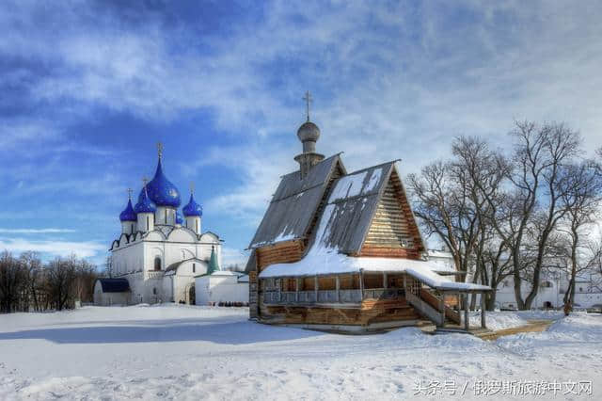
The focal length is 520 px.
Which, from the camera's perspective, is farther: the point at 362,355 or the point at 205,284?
the point at 205,284

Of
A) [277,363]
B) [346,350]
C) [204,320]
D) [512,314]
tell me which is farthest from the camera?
[204,320]

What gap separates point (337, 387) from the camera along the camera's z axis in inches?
385

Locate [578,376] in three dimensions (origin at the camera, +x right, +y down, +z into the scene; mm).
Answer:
(5499, 3489, 10367)

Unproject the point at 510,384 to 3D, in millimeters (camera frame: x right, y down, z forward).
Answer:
(3919, 3443, 9812)

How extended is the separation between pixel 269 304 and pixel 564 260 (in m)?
20.2

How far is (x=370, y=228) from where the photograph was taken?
21.8 metres

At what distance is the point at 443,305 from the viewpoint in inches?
778

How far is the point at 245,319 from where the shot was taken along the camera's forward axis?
104 feet

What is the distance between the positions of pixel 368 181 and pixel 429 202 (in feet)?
35.1

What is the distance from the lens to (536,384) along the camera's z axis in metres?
9.73

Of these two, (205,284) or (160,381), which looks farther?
(205,284)

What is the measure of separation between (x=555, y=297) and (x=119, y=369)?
206 ft

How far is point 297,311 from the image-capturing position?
962 inches

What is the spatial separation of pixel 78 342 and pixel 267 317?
975 centimetres

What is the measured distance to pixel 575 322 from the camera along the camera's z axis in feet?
67.2

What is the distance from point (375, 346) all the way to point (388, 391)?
20.6ft

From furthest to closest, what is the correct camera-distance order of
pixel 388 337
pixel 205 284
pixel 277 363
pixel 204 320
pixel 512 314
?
pixel 205 284 → pixel 204 320 → pixel 512 314 → pixel 388 337 → pixel 277 363

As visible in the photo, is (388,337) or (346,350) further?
(388,337)

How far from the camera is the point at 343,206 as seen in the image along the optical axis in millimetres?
23500

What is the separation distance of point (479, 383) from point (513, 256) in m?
24.6

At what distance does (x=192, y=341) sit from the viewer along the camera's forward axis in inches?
746

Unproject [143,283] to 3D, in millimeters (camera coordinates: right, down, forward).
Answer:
(-19119, 10102, 63594)
